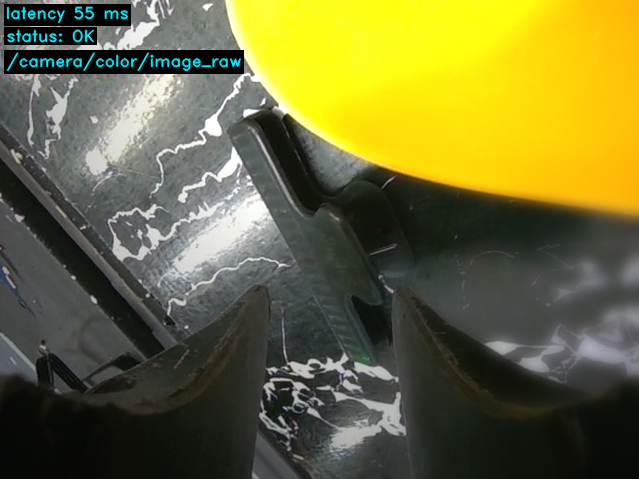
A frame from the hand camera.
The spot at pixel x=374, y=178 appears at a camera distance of 15.2 centimeters.
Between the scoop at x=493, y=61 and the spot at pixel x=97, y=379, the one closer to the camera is the scoop at x=493, y=61.
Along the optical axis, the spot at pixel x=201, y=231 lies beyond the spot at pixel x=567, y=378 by 4.4 centimeters.
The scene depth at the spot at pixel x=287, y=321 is 20.6 centimeters.
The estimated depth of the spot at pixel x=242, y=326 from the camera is 11.0 centimeters.
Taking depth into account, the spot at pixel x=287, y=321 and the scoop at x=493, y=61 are 14.1 centimeters apart.
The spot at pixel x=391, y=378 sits 19.5 centimeters from the camera.
